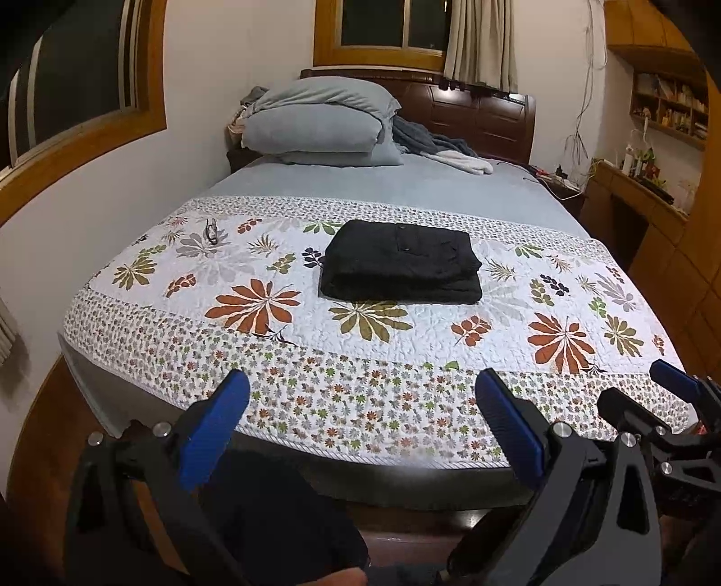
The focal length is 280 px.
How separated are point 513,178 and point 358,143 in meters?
0.940

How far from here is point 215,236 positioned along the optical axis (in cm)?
69.0

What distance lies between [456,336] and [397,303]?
0.426 ft

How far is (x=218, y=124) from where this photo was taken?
155.2 cm

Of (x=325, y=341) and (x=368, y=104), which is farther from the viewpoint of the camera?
(x=368, y=104)

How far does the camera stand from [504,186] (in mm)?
1195

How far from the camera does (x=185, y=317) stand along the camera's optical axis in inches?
17.43

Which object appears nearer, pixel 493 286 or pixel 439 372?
pixel 439 372

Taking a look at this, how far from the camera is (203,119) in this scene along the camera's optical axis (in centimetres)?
137.4

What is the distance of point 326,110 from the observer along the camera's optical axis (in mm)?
1093

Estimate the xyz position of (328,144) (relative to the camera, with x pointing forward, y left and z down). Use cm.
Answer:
(115.4, 15.9, -71.5)

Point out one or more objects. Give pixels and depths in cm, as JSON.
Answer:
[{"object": "black pants", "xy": [400, 261], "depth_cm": 52.7}, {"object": "flowered quilt", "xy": [495, 315], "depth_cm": 50.2}]

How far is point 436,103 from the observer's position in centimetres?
161.9

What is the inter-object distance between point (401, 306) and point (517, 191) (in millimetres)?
1106

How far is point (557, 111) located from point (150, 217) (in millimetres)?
3046

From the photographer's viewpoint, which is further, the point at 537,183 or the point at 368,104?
the point at 537,183

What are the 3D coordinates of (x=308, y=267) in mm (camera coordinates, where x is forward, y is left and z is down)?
(611, 120, -65)

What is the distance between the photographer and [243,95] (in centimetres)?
168.0
